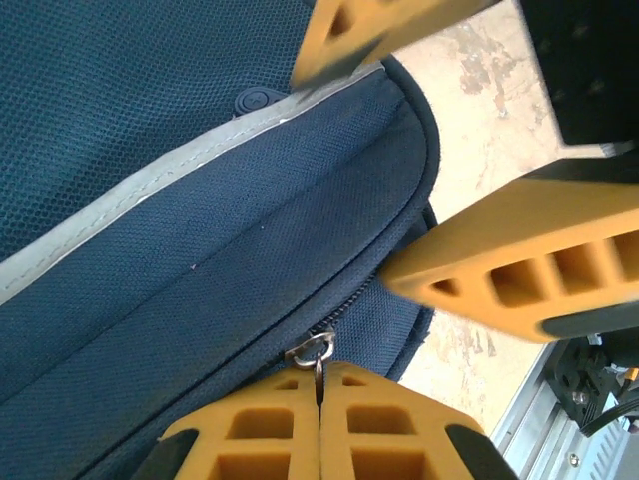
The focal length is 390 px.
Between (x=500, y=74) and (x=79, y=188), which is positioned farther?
(x=500, y=74)

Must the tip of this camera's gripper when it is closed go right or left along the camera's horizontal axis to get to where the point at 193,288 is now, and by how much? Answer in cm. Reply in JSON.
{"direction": "left", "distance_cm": 3.2}

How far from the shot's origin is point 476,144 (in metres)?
0.384

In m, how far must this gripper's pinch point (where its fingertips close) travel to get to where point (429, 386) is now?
0.207

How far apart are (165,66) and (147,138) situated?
0.023 m

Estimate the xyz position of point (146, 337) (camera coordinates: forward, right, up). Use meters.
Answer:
(0.089, -0.039, -0.022)

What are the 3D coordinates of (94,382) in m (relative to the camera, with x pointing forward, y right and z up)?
(0.084, -0.048, -0.031)

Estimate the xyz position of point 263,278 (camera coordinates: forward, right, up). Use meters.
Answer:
(0.092, -0.012, -0.009)

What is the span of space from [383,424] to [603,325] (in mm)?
47

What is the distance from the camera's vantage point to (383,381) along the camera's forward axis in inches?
3.10

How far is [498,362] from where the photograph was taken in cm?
31.5

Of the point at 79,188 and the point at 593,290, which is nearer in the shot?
the point at 593,290

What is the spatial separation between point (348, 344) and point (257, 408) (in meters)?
0.037

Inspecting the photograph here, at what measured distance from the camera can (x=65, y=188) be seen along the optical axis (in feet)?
0.310

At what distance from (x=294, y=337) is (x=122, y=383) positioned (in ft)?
0.124

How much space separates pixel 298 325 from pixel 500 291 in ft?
0.138

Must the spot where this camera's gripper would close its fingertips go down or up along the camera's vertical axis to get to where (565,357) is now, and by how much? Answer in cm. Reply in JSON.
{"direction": "down", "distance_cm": 7.2}

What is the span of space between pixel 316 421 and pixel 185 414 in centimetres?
2.7

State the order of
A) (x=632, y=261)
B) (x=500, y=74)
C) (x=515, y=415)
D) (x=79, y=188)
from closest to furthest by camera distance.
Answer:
1. (x=632, y=261)
2. (x=79, y=188)
3. (x=515, y=415)
4. (x=500, y=74)

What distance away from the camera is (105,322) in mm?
93

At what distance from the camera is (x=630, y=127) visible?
73 millimetres

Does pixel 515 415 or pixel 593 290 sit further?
pixel 515 415

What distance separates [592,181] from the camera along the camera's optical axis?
71 millimetres

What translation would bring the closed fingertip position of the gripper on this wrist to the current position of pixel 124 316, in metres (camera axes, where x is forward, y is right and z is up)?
(0.002, -0.049, 0.016)

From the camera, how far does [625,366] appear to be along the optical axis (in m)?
0.367

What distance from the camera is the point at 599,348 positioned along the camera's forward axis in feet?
1.227

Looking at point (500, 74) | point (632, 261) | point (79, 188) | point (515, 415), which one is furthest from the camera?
point (500, 74)
